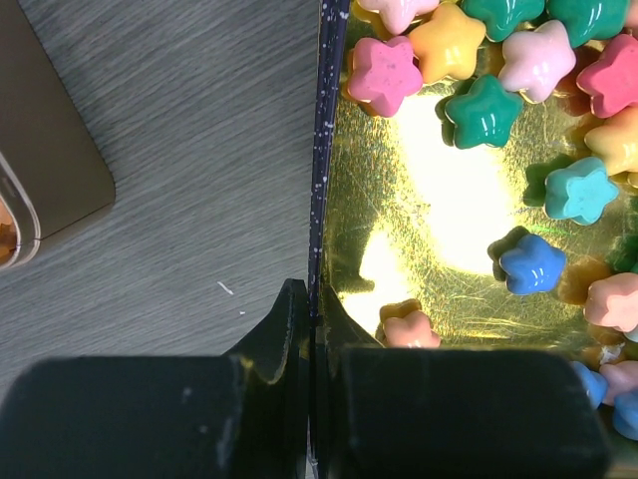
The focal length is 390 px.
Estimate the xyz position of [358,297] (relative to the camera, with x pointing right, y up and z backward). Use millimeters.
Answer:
(17, -24, -171)

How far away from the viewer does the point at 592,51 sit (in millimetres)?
131

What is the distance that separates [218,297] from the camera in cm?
22.3

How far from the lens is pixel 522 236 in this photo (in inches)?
6.31

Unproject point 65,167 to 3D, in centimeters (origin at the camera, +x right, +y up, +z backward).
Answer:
(-11.2, 3.3, -17.1)

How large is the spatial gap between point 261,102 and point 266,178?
35 millimetres

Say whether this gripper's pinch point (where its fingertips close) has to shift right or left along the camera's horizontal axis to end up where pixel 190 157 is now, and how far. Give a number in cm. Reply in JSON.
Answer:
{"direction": "left", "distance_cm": 6.0}

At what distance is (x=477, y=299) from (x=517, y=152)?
6.4cm

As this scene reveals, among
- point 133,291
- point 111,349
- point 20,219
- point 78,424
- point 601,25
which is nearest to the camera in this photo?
point 78,424

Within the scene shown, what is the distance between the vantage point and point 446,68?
0.127m

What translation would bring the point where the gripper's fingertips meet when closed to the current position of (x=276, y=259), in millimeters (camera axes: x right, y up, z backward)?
(-20, 8, -60)

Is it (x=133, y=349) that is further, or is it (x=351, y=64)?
(x=133, y=349)

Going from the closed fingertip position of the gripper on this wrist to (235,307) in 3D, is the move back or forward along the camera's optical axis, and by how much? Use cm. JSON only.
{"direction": "forward", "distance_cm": 7.5}

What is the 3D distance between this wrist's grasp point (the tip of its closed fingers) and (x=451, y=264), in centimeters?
6.2

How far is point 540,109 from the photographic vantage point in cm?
14.1

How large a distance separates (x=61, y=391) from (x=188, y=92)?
0.567 ft

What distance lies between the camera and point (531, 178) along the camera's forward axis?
0.151 meters

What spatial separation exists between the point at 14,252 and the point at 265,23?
14.0 cm

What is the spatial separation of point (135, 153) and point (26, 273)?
110mm

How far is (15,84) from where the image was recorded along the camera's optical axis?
157mm

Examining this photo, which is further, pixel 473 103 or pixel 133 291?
pixel 133 291

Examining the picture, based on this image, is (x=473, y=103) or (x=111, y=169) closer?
(x=473, y=103)

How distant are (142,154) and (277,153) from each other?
68 mm

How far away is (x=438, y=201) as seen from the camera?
15.5 cm

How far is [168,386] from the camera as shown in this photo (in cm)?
3.1

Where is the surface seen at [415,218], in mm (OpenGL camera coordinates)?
(38, 9, -158)

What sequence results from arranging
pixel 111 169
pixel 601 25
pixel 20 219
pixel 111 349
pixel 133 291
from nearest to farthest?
pixel 601 25
pixel 20 219
pixel 111 169
pixel 133 291
pixel 111 349
